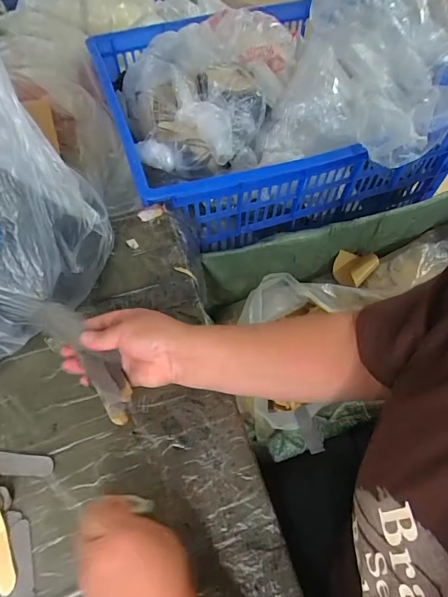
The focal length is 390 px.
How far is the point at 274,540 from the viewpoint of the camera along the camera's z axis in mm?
377

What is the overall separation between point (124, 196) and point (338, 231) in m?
0.38

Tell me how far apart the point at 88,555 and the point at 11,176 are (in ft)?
1.12

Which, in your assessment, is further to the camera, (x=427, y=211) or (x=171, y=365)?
(x=427, y=211)

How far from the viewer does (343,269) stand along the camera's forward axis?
0.77 metres

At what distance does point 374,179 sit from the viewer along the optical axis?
0.74 meters

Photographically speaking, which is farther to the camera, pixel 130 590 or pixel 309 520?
pixel 309 520

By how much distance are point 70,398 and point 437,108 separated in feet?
2.27

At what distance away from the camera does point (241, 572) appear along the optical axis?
0.37 metres

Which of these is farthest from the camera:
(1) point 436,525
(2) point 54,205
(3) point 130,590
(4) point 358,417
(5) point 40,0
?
(5) point 40,0

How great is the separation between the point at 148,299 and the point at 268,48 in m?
0.52

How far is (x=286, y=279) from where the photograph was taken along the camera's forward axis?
2.391ft

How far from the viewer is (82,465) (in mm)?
416

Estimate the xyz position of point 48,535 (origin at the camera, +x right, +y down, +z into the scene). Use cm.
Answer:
(-16.7, 22.6, 38.7)

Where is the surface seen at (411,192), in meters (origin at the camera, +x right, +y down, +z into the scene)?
(0.406, -0.230, 0.814)

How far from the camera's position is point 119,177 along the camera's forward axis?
67.1cm

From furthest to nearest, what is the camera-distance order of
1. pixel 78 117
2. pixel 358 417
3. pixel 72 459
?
pixel 78 117 → pixel 358 417 → pixel 72 459

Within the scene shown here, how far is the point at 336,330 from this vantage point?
1.366ft

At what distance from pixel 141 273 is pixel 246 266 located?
0.23m

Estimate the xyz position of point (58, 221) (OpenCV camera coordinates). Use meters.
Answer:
(-0.161, -0.076, 0.381)

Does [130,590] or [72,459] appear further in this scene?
[72,459]

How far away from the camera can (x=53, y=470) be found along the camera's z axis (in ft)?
1.36

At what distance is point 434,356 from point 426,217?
55.4 cm
